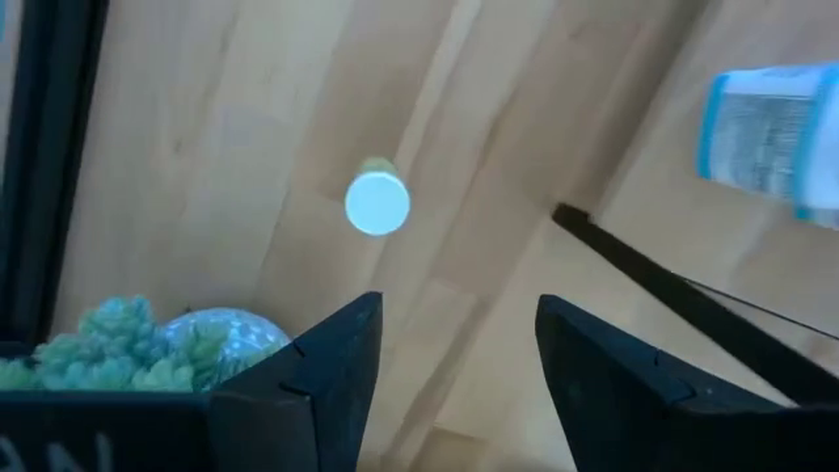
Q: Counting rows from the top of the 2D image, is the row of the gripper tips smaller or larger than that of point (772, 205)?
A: larger
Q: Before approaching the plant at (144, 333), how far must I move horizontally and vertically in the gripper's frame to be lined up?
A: 4.8 inches to the left, 1.5 inches down
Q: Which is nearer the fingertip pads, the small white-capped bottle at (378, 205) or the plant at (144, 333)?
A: the small white-capped bottle
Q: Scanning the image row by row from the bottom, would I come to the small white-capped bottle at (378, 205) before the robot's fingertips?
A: no
